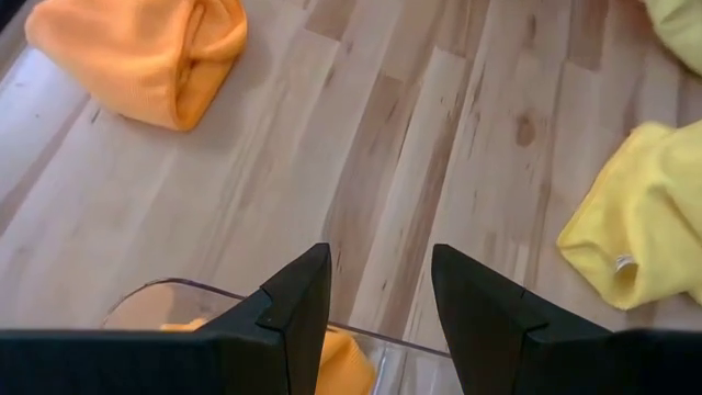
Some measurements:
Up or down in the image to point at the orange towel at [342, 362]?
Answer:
down
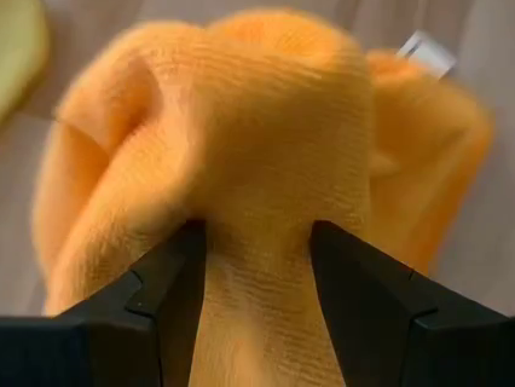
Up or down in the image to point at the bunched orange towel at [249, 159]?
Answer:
up
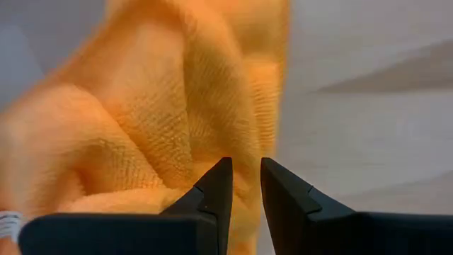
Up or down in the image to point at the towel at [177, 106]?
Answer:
up
